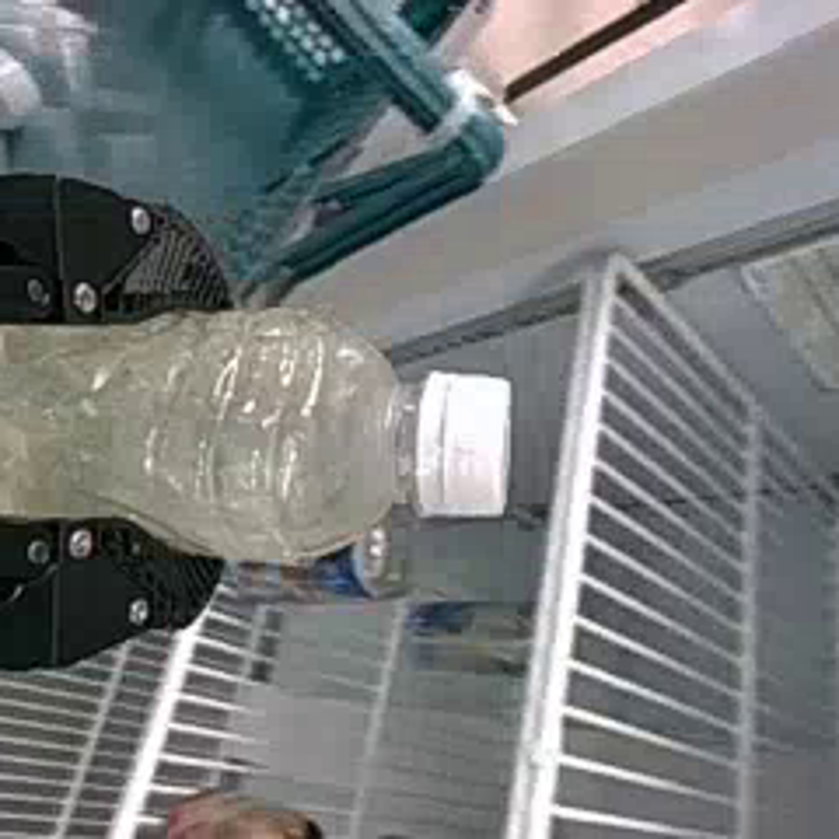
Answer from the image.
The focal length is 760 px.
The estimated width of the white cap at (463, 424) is 0.02 m.
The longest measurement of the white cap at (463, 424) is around 0.03 m.
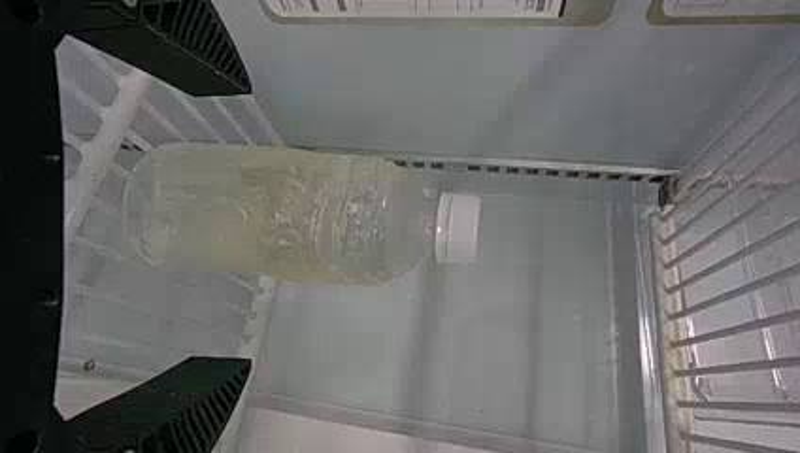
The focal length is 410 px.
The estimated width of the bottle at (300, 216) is 0.06 m.
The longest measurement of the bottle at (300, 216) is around 0.16 m.
